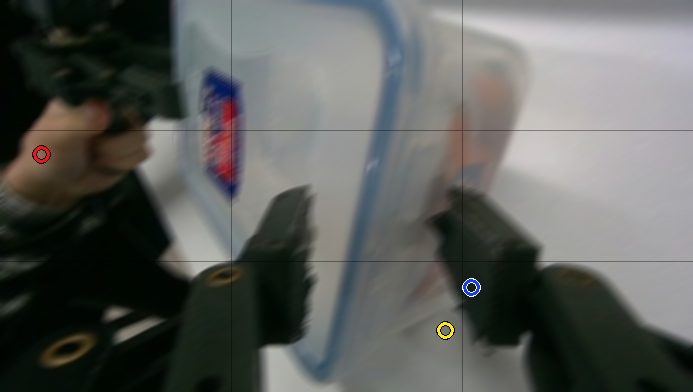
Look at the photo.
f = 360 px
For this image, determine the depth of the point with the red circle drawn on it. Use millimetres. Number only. 261
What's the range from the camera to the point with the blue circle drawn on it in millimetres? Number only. 82
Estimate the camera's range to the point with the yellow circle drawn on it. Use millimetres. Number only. 151
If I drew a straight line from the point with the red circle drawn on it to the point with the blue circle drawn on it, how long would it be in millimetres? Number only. 314
